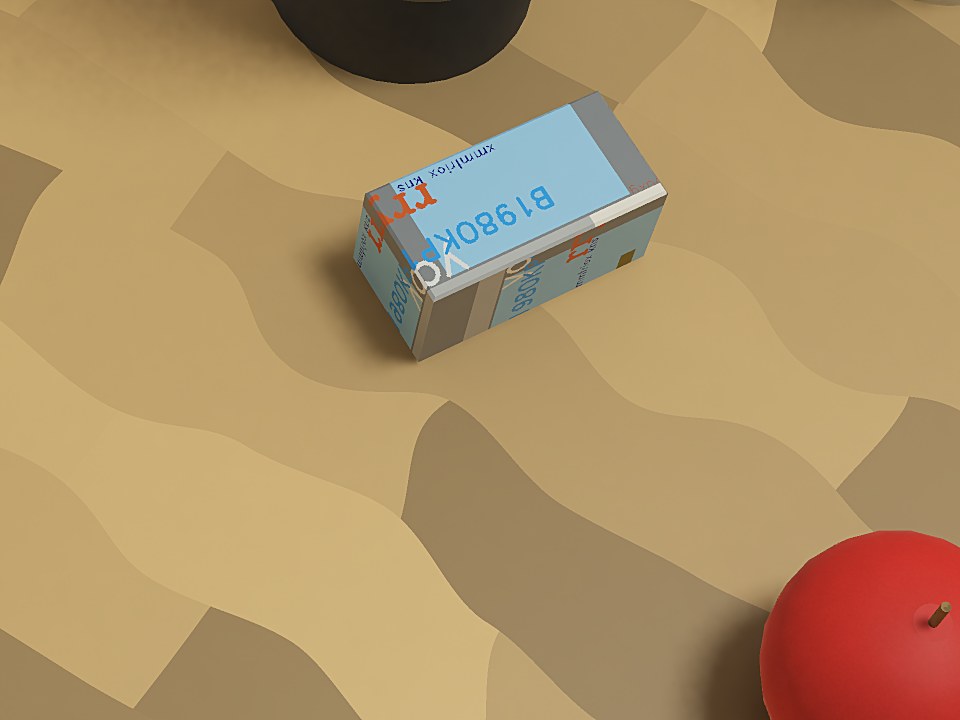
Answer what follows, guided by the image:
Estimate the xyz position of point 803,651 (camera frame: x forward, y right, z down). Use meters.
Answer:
(0.604, 0.075, 0.068)

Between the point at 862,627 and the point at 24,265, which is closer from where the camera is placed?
the point at 862,627

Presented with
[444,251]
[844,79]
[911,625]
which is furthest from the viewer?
[844,79]

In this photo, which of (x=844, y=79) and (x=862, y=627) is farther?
(x=844, y=79)

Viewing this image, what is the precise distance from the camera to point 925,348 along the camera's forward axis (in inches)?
27.56

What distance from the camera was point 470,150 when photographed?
2.189ft

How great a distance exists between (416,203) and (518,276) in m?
0.032

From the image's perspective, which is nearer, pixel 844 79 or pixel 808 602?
pixel 808 602

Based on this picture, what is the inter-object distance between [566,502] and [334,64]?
0.142m

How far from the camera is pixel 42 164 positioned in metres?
0.689

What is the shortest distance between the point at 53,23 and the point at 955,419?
26.6 centimetres

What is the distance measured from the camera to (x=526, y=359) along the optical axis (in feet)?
2.239

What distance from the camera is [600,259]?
0.685 meters

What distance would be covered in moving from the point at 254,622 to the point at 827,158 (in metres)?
0.211

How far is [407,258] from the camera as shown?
2.136ft

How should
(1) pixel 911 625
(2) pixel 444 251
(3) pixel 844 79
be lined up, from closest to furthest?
(1) pixel 911 625, (2) pixel 444 251, (3) pixel 844 79

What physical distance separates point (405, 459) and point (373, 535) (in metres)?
0.023

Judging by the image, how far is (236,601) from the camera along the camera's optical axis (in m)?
0.642

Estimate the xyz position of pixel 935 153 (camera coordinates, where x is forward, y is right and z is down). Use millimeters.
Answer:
(729, 128, -58)

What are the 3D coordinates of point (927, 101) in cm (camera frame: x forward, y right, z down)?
(73.6, 12.7, -7.3)

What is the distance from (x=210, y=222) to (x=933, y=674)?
22.6 centimetres

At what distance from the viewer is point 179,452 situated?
0.657 metres

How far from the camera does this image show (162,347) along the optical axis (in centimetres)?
67.0
